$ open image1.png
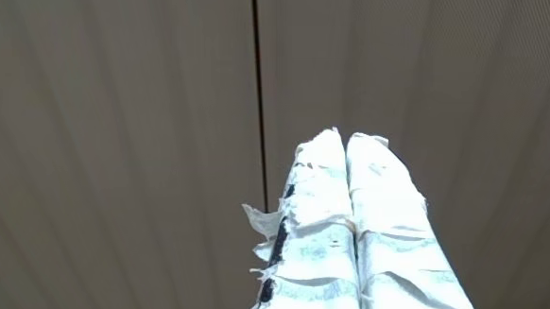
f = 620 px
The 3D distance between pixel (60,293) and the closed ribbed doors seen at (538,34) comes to 53.1 centimeters.
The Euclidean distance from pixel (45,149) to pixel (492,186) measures 35.3 centimeters.
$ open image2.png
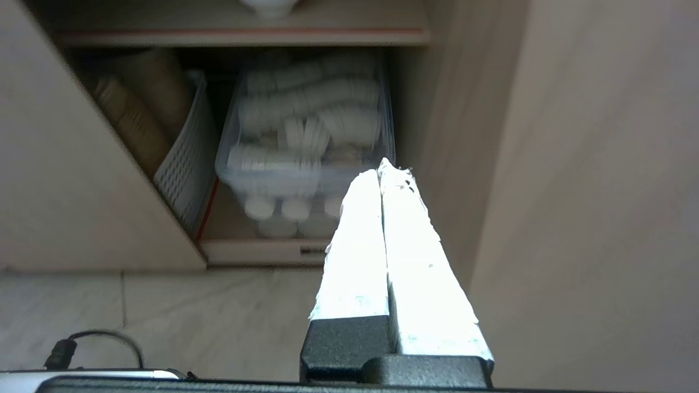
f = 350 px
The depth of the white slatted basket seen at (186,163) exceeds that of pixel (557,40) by 50.7 centimeters.
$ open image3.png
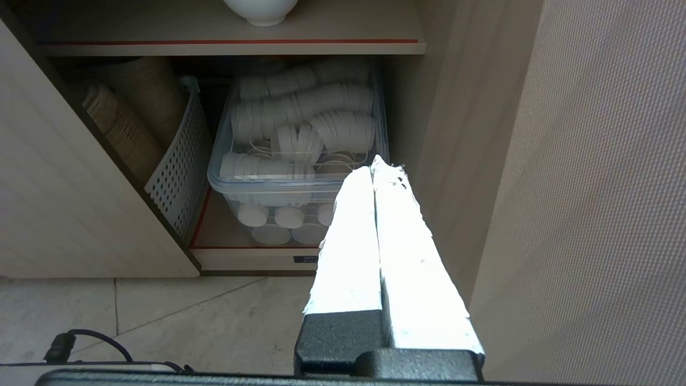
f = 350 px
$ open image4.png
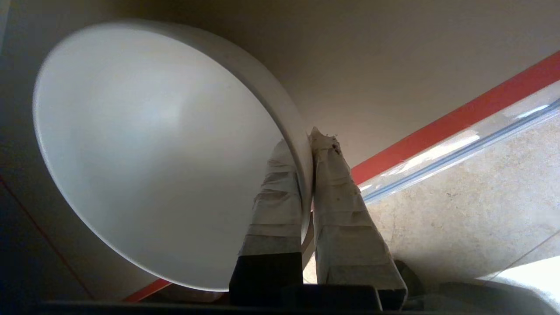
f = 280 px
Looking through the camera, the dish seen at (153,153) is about 15.9 centimeters away.
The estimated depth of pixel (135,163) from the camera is 15.5 centimeters.
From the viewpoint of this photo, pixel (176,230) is 15.7 centimeters away.
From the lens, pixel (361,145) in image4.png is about 14.7 centimeters away.
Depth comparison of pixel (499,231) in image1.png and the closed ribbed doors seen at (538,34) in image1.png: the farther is pixel (499,231) in image1.png.
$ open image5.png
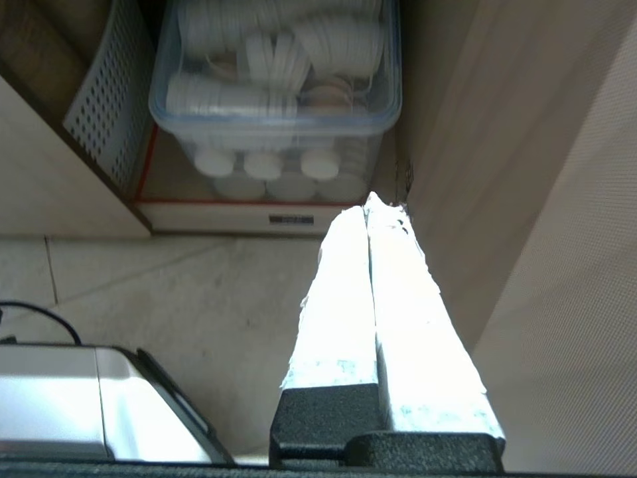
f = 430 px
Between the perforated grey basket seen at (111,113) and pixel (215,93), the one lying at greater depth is the perforated grey basket seen at (111,113).
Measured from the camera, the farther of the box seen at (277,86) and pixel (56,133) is the box seen at (277,86).
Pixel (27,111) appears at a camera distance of 42.3 centimeters.
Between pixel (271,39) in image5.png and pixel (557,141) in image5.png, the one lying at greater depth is pixel (271,39) in image5.png.
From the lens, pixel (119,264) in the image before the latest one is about 30.1 centimeters away.
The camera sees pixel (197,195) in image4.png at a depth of 16.2 centimeters.
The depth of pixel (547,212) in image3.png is 20.8 centimeters.
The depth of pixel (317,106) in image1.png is 43.0 centimeters.
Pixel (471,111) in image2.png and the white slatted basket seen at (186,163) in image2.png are 58.3 centimeters apart.
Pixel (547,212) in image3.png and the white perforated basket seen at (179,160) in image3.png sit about 66.0 centimeters from each other.
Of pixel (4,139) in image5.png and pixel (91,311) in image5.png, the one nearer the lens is pixel (4,139) in image5.png.
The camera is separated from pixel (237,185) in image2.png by 61.4 centimeters.
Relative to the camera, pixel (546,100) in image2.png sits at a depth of 21.1 centimeters.
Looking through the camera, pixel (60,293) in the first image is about 65.9 centimeters away.
